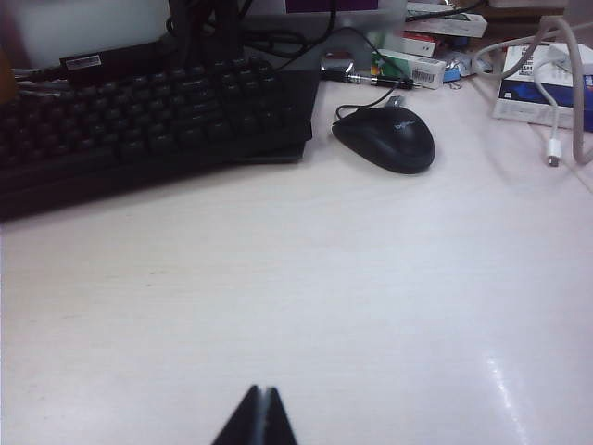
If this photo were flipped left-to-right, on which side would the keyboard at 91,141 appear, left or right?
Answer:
Right.
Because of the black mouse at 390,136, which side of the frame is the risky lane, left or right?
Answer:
Right.
